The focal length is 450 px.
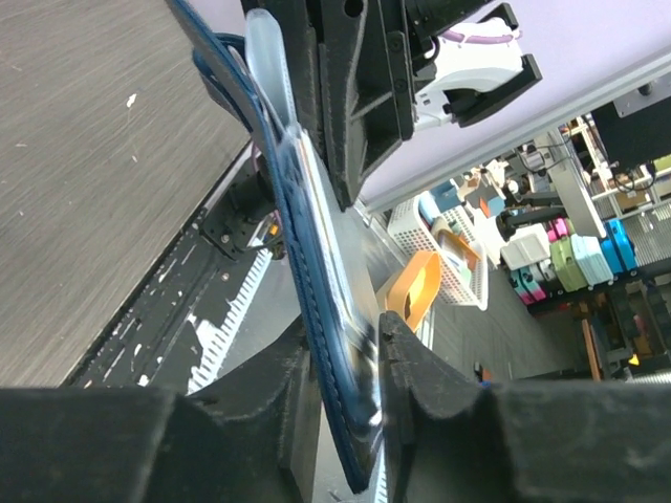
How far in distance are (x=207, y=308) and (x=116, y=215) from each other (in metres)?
0.15

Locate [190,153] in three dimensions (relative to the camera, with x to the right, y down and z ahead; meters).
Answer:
(-0.206, -0.139, 0.654)

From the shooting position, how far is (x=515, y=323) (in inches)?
179.35

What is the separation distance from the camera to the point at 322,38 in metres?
0.18

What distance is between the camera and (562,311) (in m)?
5.45

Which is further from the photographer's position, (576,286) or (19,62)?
(576,286)

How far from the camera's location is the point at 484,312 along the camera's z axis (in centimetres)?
395.3

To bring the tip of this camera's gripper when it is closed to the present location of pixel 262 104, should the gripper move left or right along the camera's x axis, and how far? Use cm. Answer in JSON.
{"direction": "left", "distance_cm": 2.4}

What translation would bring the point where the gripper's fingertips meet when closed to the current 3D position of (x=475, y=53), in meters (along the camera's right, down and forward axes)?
(0.127, -0.204, 0.269)

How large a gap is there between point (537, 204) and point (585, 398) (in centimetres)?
153.8

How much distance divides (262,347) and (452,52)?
1.425 feet

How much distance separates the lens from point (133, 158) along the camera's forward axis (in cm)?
57.4

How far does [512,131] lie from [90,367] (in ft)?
2.50

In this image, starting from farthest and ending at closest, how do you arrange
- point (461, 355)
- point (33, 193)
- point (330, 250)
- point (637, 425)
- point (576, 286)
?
point (576, 286)
point (461, 355)
point (33, 193)
point (330, 250)
point (637, 425)

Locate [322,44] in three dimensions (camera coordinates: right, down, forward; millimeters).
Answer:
(-5, -80, 176)

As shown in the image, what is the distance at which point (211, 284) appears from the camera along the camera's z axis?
1.943ft

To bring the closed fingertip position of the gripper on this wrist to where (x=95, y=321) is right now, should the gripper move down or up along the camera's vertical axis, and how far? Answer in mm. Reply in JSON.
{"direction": "down", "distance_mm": 51}

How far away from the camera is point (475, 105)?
20.91 inches

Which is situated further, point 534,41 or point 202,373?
point 534,41

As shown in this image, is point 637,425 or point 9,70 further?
point 9,70

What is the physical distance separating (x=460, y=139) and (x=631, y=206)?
184.27 inches

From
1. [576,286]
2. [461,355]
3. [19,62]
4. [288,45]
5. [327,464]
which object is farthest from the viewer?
[576,286]

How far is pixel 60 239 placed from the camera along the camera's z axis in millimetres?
466

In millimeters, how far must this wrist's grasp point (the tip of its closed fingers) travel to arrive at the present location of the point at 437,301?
1047

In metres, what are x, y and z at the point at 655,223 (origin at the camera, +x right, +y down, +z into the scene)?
(3.361, -0.291, 4.561)

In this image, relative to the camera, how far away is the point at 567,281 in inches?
179.71

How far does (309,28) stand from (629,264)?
16.666 feet
